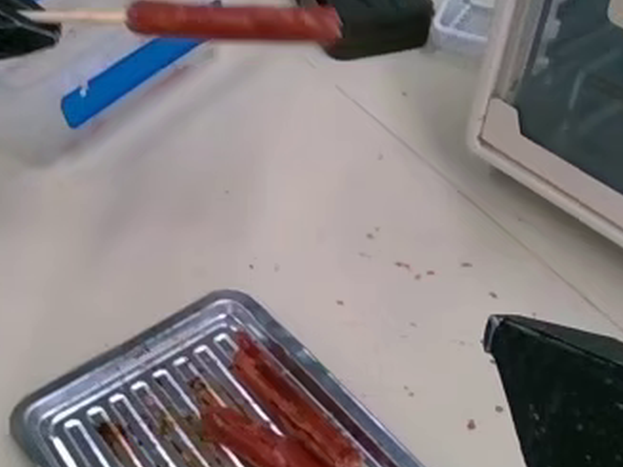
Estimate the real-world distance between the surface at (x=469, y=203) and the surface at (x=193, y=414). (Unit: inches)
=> ~8.6 inches
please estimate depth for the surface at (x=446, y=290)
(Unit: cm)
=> ~42.0 centimeters
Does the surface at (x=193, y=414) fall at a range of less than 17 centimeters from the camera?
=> no
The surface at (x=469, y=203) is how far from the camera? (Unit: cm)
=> ~47.1 centimeters
